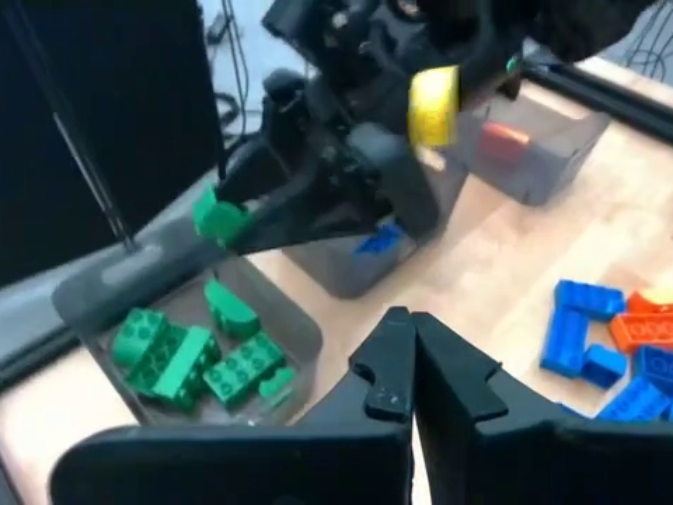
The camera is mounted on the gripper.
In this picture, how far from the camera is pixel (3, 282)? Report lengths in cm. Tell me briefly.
Roughly 143 centimeters.
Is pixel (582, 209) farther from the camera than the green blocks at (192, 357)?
Yes.
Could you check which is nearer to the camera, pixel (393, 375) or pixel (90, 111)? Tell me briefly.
Pixel (393, 375) is nearer the lens.
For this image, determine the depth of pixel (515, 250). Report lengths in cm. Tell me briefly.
51 centimeters or so.
